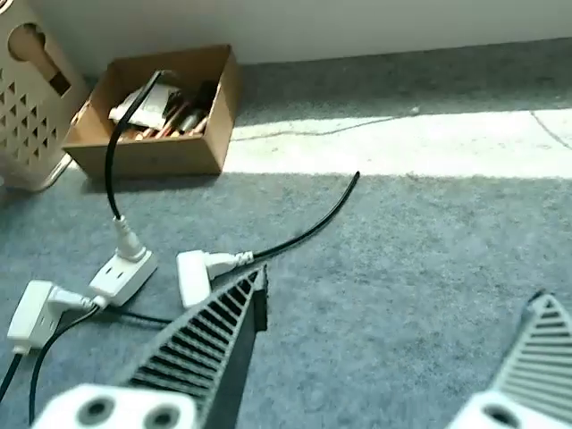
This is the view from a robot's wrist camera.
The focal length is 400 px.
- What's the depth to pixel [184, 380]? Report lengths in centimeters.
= 8.2
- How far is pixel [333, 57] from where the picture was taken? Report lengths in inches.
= 18.5
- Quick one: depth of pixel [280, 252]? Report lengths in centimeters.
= 32.3
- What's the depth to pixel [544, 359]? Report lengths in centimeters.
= 8.1
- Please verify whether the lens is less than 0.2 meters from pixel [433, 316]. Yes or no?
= No.
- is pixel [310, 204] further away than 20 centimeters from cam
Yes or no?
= Yes.
